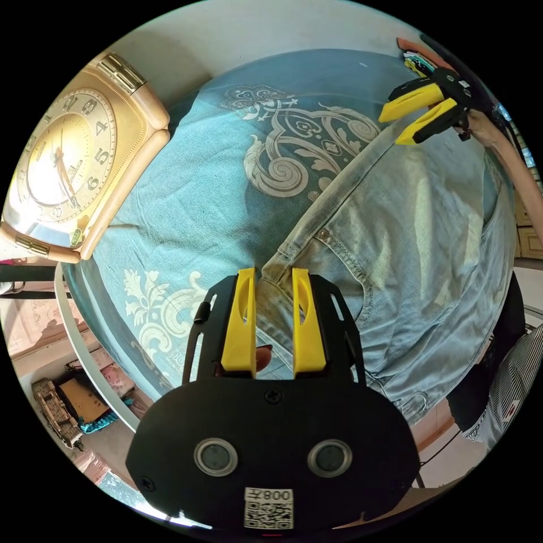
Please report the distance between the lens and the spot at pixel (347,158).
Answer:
I'd say 19.2 cm.
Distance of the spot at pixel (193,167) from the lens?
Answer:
Roughly 21.0 cm from the viewpoint.
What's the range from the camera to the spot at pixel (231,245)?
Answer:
Roughly 21.8 cm from the viewpoint.
